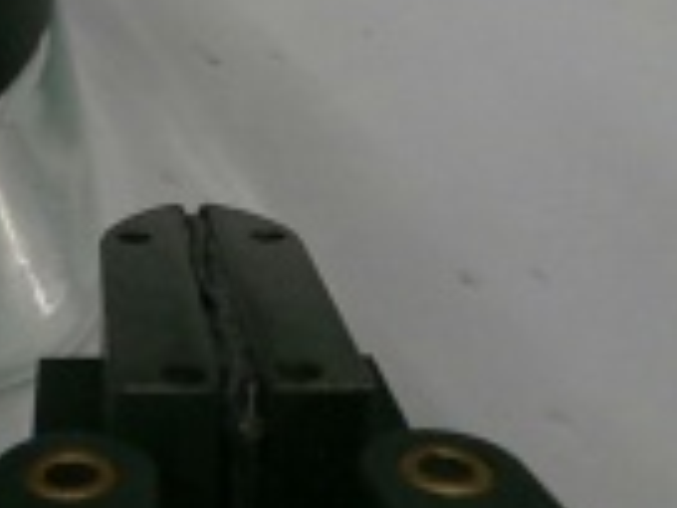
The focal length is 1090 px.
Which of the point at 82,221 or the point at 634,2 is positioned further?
the point at 634,2

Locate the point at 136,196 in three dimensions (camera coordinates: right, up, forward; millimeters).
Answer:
(-31, 9, 163)

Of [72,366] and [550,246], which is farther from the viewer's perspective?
[550,246]

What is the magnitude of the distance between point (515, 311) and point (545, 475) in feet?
0.077

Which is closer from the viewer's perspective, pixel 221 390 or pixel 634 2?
pixel 221 390

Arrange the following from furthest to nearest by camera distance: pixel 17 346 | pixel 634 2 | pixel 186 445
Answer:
pixel 634 2 > pixel 17 346 > pixel 186 445

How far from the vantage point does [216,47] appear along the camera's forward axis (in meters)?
0.176

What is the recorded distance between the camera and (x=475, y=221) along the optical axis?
168 mm

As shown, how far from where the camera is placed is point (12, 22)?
0.086 meters

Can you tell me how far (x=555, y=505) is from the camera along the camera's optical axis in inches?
2.80

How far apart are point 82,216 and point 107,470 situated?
95mm

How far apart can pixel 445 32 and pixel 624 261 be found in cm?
4.6

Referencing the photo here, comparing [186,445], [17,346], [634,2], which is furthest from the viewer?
[634,2]

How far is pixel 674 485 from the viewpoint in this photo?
15.5cm

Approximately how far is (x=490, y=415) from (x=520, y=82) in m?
0.055

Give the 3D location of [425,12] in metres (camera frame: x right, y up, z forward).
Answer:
(0.013, 0.040, 0.184)

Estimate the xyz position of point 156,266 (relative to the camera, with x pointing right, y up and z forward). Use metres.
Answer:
(-0.016, -0.001, 0.094)

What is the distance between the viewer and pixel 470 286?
0.537ft

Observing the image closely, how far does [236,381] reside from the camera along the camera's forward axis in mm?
81

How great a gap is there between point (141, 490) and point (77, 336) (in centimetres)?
8.7

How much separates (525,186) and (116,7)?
71 millimetres

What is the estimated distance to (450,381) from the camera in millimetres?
157

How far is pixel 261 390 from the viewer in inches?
3.08
